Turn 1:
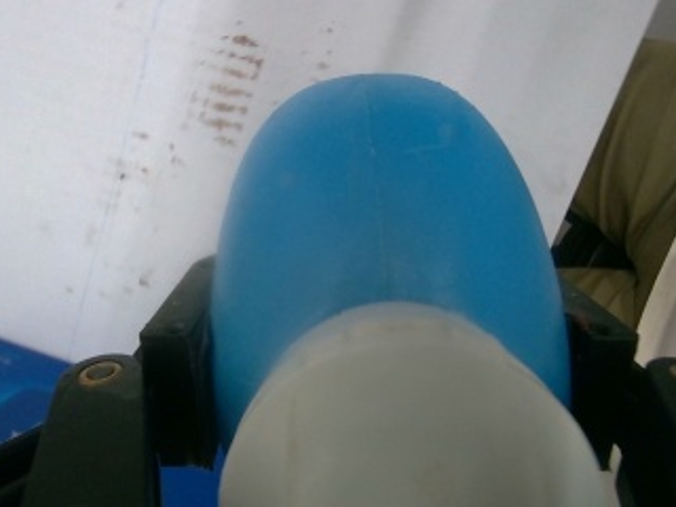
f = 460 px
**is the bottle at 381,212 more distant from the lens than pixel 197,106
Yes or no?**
No.

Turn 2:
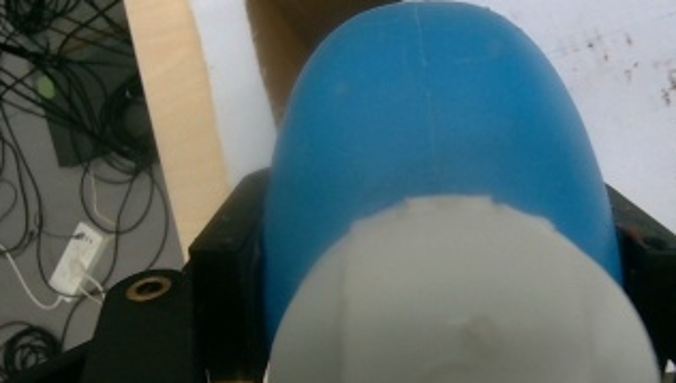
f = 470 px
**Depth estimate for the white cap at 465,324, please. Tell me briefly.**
About 0.053 meters.

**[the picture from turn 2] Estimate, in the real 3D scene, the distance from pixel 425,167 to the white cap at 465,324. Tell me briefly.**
~0.025 meters

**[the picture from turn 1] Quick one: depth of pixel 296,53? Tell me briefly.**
0.300 meters.

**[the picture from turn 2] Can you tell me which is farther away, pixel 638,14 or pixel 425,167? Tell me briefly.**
I think pixel 638,14.

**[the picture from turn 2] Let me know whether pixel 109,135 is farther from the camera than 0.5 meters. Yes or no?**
Yes.

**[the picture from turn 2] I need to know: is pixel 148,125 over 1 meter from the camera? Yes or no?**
Yes.

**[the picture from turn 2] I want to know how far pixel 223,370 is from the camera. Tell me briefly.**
Somewhere near 0.080 meters.

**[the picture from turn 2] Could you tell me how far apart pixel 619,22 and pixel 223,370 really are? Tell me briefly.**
Somewhere around 0.442 meters.

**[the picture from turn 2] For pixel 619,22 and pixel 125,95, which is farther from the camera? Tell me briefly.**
Probably pixel 125,95.

